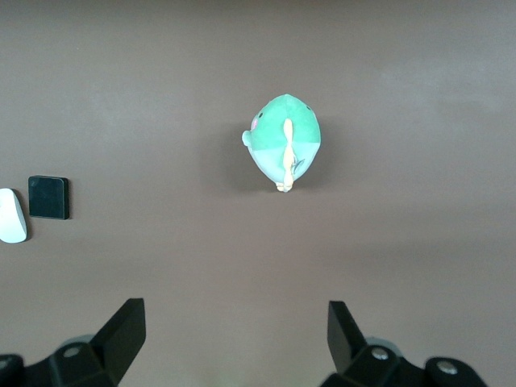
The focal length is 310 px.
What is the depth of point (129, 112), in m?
0.60
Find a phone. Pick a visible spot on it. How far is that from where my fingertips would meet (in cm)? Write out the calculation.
Where the fingertips would meet: pixel (239, 308), depth ~ 16.4 cm
Phone: pixel (49, 197), depth ~ 62.1 cm
Forward = object depth - fingertip depth = 62.1 - 16.4 = 45.7 cm
Right of the fingertips ~ -41.2 cm
Down from the fingertips ~ -5.3 cm
Distance = sqrt(forward**2 + right**2 + down**2) = sqrt(45.7**2 + (-41.2)**2 + (-5.3)**2) = 61.8 cm
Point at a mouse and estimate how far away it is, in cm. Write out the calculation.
Pixel: (10, 214)
Opposite edges: (14, 191), (14, 243)
Apparent size = 243 - 191 = 52 px
True size ~ 10.8 cm
Distance = focal length * true size / apparent size = 310 * 10.8 / 52 = 64.4 cm
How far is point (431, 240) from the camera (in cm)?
62.8
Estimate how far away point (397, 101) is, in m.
0.59
